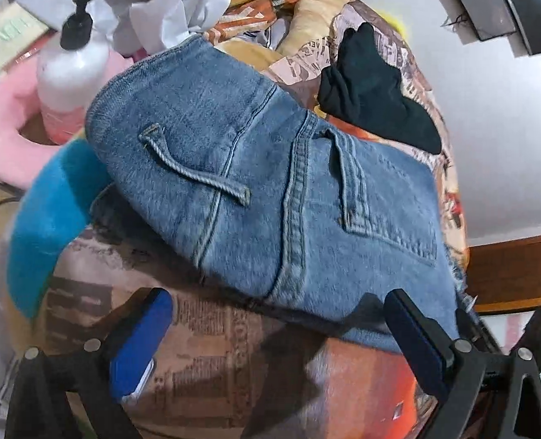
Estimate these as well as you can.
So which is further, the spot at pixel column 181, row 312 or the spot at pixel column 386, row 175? the spot at pixel column 386, row 175
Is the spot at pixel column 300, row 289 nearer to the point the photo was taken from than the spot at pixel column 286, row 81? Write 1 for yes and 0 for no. 1
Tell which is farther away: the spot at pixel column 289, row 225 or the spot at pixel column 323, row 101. the spot at pixel column 323, row 101
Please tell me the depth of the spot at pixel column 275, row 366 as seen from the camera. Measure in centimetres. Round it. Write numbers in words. ten centimetres
